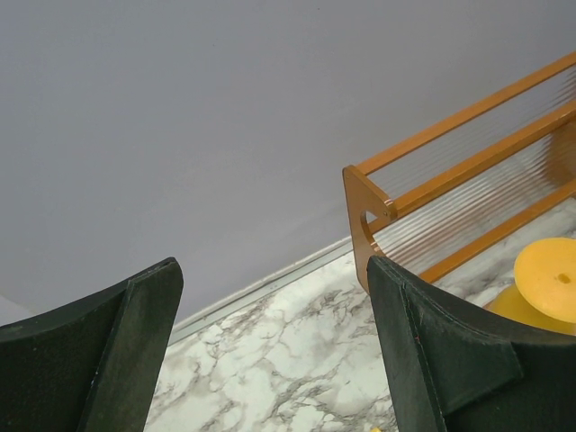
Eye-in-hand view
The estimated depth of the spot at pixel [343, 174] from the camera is 502 mm.
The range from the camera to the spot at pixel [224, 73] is 468 mm.
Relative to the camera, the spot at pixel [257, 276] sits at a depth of 762 mm.
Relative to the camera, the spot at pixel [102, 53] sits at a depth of 397 mm.
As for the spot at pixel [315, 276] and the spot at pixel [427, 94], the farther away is the spot at pixel [315, 276].
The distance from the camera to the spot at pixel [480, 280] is 659 mm.
